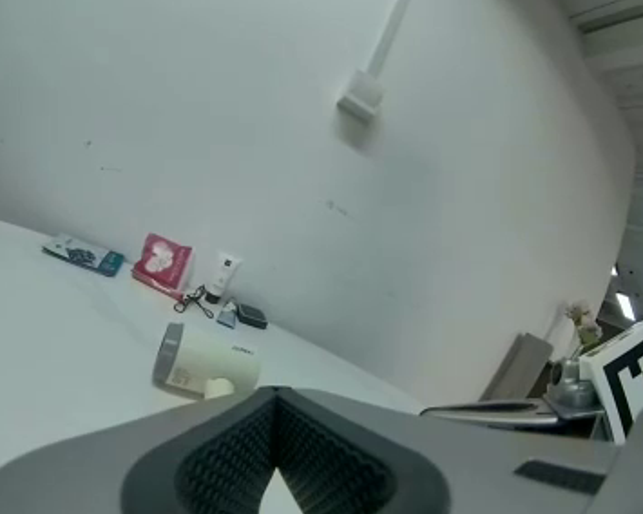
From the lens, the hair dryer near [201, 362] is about 26.5 centimeters away.
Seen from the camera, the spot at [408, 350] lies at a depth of 81.3 centimeters.
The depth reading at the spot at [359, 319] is 72.7 centimeters.
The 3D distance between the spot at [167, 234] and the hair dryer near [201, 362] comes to 36.8 centimeters.
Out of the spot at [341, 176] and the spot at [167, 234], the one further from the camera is the spot at [341, 176].
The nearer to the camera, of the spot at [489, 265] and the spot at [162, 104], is the spot at [162, 104].
